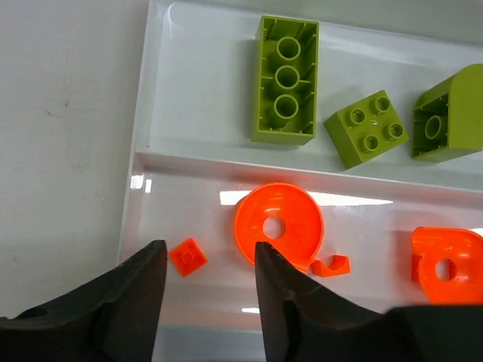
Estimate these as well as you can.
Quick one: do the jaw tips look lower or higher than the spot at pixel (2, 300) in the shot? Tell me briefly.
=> In the shot, the jaw tips appear higher than the spot at pixel (2, 300).
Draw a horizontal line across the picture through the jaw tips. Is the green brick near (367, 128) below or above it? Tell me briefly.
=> The green brick near (367, 128) appears above the jaw tips in the picture.
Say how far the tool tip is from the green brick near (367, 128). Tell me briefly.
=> The green brick near (367, 128) is 10.9 centimeters away.
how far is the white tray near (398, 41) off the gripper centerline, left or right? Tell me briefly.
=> Probably 11.1 centimeters right.
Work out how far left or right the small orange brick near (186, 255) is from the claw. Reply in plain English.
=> 1.8 centimeters left to line up with the small orange brick near (186, 255).
